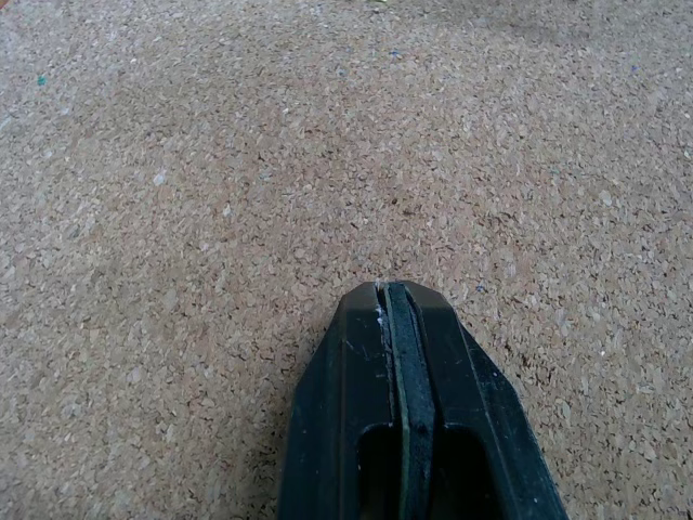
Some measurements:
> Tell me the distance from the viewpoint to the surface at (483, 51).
14.6cm
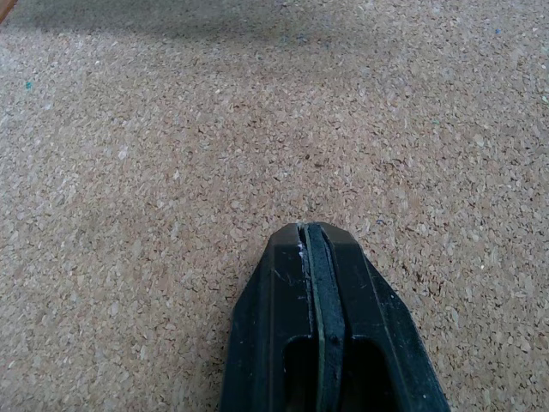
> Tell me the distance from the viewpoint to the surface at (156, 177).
12.2cm
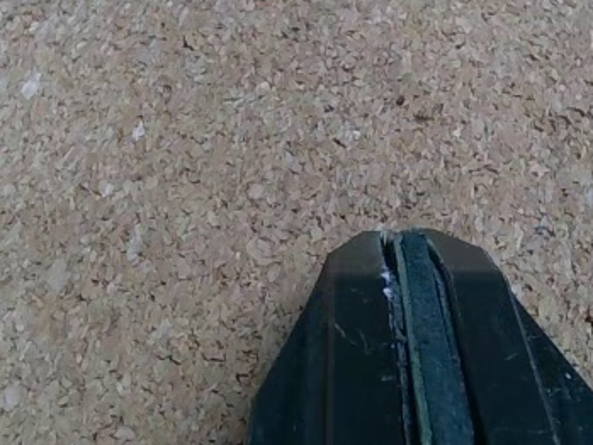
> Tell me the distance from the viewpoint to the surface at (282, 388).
7.2cm
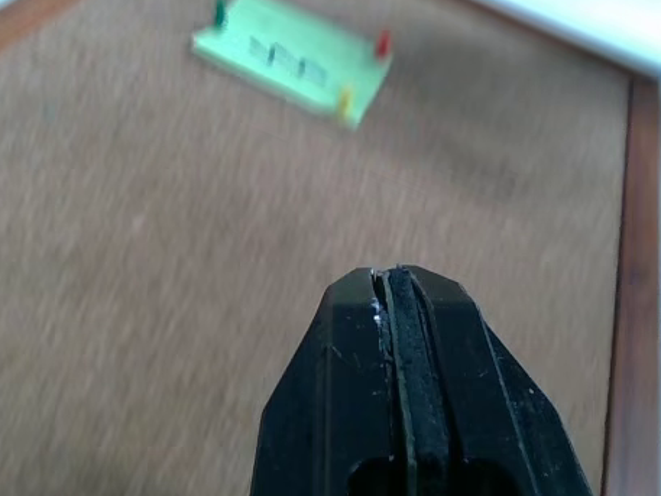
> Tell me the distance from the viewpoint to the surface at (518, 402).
6.6cm
